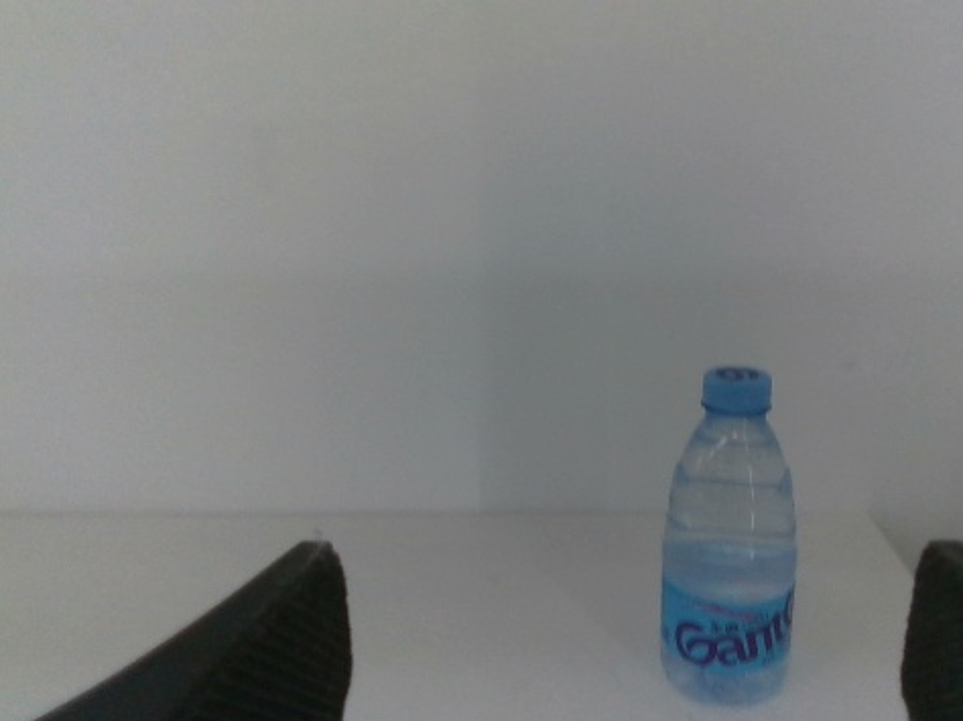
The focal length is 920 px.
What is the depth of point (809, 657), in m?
0.49
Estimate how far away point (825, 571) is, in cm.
57.9
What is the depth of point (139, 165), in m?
0.58
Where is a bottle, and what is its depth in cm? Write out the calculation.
Location: (732, 527)
Opposite edges: (665, 534), (795, 537)
Span in the image = sqrt((795 - 665)**2 + (537 - 534)**2) = 130 px
Actual span ~ 6.1 cm
Distance = focal length * actual span / span in the image = 920 * 6.1 / 130 = 43.2 cm
